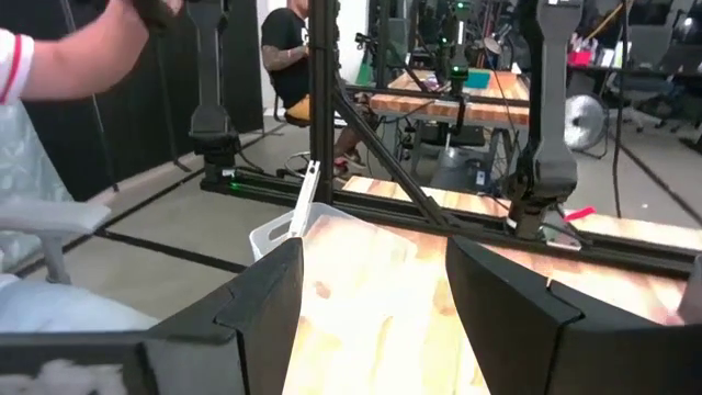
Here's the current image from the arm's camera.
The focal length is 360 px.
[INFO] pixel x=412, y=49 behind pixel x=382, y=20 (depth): 98.8 centimetres
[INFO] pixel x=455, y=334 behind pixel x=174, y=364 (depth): 39.8 centimetres
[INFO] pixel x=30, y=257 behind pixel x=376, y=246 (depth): 127.2 centimetres
